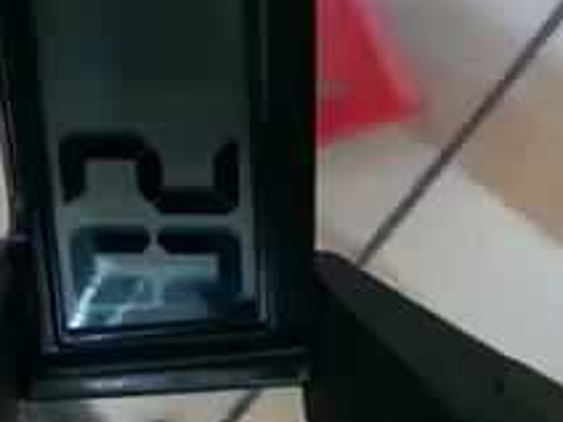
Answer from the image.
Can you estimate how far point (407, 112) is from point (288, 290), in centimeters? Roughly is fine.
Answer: Approximately 17 cm
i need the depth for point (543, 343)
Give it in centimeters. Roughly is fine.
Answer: Approximately 26 cm
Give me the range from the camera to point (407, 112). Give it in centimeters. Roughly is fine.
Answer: Approximately 26 cm
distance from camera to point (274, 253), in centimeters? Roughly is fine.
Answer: Approximately 10 cm
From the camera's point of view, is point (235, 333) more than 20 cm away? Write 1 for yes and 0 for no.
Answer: 0
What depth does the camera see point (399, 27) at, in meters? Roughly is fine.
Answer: Approximately 0.26 m
